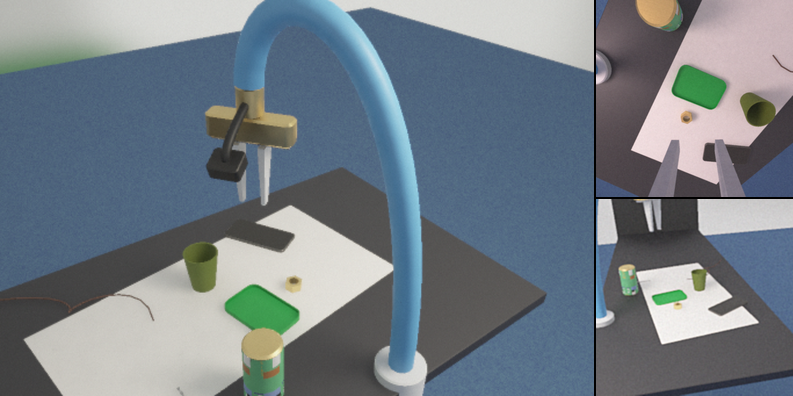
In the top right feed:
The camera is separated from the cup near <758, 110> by 392 mm.
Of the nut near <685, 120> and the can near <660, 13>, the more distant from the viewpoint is the nut.
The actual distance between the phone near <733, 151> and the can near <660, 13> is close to 437 mm.
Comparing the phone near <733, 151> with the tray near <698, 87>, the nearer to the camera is the tray.
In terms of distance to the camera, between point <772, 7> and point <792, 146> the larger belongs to point <792, 146>.
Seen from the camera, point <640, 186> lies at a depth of 554 mm.
